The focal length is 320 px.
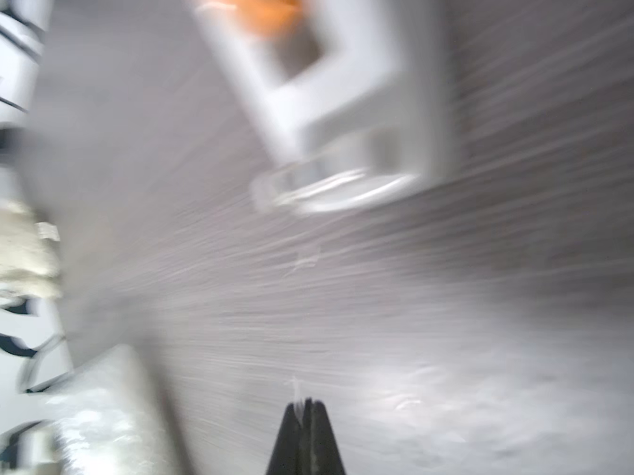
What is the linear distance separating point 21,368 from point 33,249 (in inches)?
13.29

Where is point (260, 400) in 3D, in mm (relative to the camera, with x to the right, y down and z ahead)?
(-39, 103, 215)

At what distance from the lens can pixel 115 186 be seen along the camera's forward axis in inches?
12.77

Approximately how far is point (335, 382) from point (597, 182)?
13.1cm

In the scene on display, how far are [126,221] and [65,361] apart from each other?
642 mm

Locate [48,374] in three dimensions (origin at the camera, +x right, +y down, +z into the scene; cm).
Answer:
(-61.1, 29.0, 70.7)

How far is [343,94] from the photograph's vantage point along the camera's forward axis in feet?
0.308

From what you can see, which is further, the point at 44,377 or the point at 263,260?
the point at 44,377

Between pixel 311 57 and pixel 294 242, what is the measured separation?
88mm

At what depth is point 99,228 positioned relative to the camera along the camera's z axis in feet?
1.292

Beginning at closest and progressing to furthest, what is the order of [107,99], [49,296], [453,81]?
[453,81] < [107,99] < [49,296]

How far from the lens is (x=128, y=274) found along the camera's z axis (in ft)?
1.134

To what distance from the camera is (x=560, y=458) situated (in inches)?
4.05

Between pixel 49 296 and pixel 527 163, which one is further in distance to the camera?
pixel 49 296

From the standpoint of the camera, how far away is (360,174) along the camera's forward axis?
3.37 inches

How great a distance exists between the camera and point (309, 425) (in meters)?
0.084

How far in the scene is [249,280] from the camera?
0.196m

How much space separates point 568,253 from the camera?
9.2 cm

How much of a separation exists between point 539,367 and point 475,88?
0.275 ft

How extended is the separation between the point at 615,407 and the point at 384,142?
95 mm

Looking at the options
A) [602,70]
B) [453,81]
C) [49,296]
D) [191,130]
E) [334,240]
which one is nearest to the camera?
[602,70]

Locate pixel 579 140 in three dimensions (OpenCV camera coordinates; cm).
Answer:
(6.9, -2.4, 8.5)

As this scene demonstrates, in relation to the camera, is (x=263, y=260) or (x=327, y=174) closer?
(x=327, y=174)
